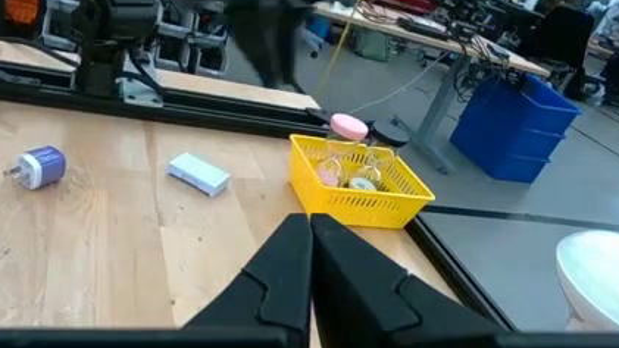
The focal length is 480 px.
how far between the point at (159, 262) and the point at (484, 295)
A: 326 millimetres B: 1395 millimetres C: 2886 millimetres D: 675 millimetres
A
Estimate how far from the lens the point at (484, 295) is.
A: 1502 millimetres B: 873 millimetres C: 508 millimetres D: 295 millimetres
C
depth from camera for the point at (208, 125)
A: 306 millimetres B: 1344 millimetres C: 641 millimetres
C
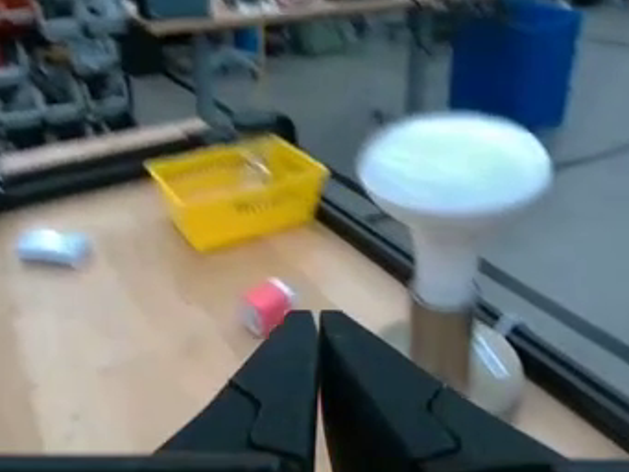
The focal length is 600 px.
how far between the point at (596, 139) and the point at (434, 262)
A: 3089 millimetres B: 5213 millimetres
A
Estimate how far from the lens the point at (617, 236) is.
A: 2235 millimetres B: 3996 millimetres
A
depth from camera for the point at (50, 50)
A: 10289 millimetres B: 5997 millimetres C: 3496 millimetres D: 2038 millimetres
D
